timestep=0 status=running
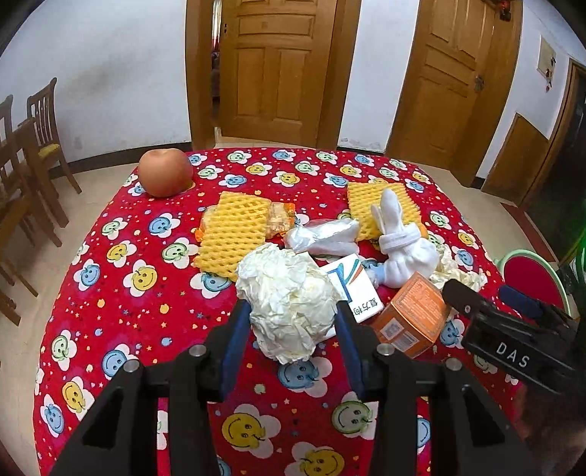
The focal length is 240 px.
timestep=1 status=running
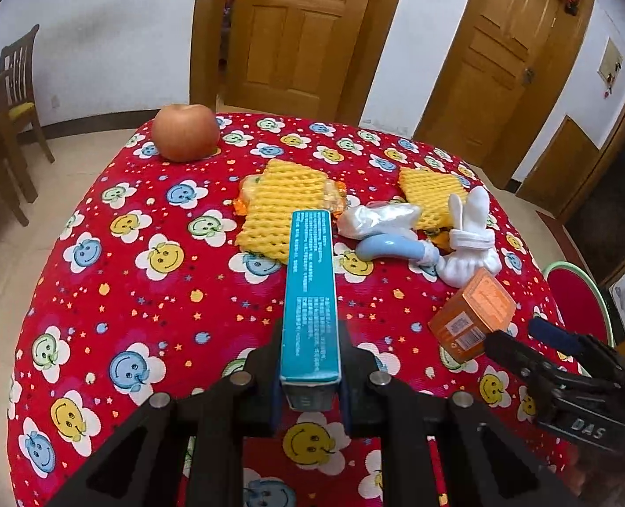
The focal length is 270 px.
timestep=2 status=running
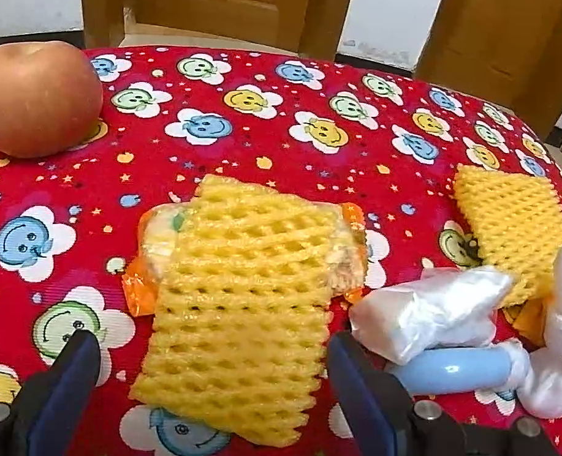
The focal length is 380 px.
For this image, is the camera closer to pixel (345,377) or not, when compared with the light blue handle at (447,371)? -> Yes
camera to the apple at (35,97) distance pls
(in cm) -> 14.5
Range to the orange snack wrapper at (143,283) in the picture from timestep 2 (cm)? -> 12.6
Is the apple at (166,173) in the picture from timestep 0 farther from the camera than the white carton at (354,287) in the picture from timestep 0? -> Yes
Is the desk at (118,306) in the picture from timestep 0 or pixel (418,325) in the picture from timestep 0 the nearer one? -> pixel (418,325) in the picture from timestep 0
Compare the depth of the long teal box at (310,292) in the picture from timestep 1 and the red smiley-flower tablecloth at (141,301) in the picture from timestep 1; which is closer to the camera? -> long teal box
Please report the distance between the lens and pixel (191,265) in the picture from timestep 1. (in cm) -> 18.0
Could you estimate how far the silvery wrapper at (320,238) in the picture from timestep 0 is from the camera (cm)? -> 20.5
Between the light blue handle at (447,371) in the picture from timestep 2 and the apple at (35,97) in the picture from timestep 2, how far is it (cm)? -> 21.6
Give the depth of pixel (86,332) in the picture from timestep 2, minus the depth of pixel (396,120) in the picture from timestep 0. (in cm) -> -121.7
